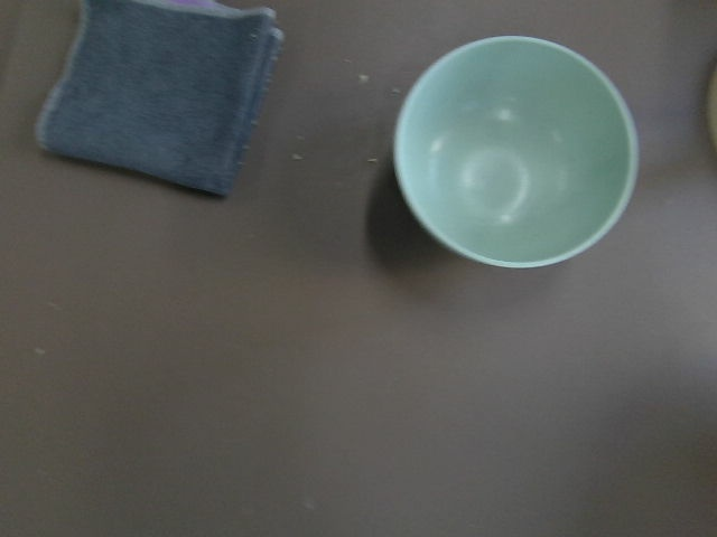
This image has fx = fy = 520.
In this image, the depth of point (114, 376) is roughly 31.4 centimetres.
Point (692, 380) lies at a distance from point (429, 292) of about 17.7 centimetres.
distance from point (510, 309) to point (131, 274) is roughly 23.9 centimetres
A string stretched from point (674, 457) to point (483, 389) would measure 12.7 centimetres.
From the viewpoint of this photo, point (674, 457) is 32.3 centimetres away.
